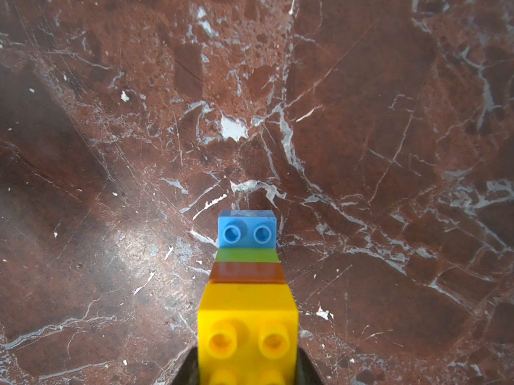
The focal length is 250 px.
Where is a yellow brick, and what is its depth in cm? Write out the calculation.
Location: (246, 316)
Endpoints: (198, 359), (295, 359)
Size in pixels = 295 - 198 = 97 px
Actual size ≈ 3.1 cm
Distance from the camera = focal length * actual size / size in pixels = 250 * 3.1 / 97 = 8.0 cm
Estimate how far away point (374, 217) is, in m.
0.192
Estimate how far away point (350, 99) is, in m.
0.174
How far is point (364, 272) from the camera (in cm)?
20.2
